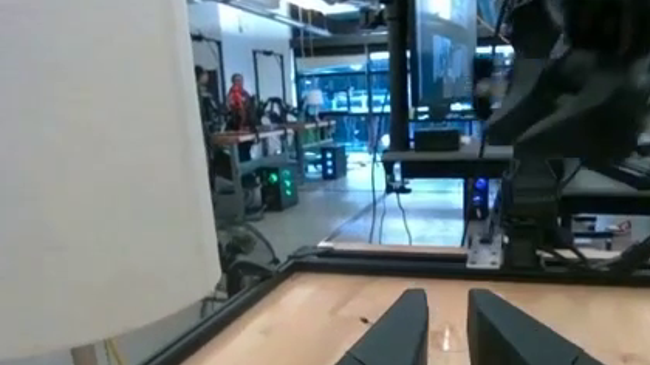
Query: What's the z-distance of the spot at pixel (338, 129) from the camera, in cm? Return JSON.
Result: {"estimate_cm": 519.3}
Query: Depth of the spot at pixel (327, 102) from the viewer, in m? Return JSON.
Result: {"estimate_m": 5.192}
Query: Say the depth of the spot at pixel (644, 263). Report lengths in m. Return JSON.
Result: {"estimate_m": 0.676}
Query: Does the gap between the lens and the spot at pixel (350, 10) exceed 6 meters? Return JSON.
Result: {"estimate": false}
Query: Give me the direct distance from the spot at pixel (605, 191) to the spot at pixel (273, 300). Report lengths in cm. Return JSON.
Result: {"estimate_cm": 76.9}
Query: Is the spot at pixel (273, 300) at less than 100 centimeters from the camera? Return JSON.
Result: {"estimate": true}
